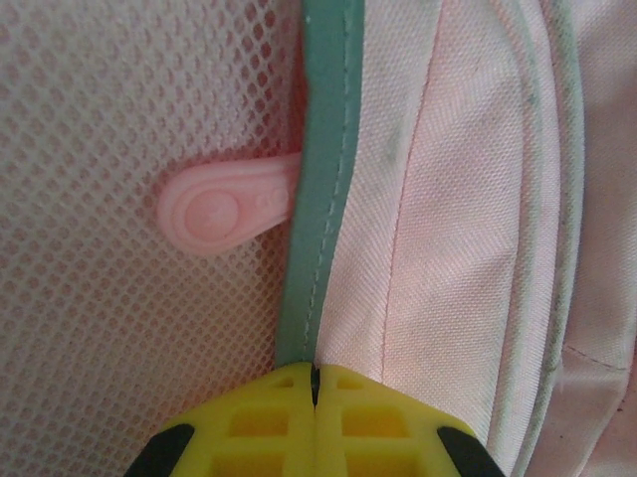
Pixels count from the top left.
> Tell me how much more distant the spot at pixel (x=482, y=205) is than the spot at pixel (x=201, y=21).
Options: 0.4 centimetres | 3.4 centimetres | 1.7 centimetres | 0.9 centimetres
3.4 centimetres
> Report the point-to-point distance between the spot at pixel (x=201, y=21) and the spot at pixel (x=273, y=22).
1.3 centimetres
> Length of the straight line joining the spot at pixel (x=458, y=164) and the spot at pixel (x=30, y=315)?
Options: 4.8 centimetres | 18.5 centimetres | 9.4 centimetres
9.4 centimetres
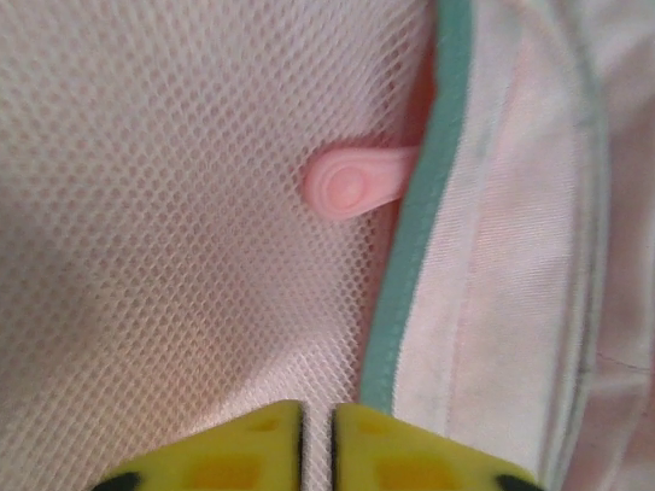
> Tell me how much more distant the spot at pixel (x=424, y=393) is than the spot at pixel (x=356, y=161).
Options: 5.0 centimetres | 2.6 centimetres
2.6 centimetres
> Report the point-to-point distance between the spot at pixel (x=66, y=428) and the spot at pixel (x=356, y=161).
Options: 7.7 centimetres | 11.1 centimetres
7.7 centimetres
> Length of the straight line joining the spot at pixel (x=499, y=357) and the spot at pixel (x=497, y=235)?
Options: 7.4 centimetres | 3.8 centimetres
3.8 centimetres
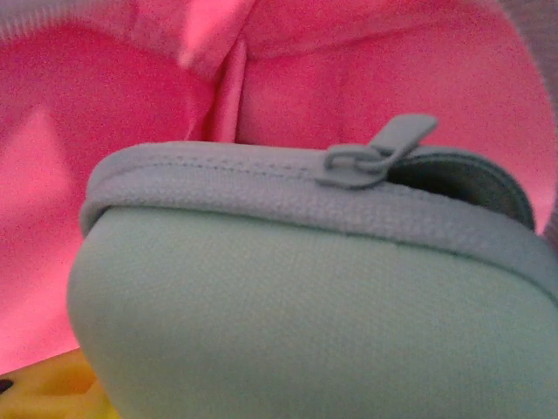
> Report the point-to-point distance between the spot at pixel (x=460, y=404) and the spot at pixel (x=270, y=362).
2.9 centimetres
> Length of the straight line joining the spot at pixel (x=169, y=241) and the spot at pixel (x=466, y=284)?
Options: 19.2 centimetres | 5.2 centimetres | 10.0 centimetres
5.2 centimetres
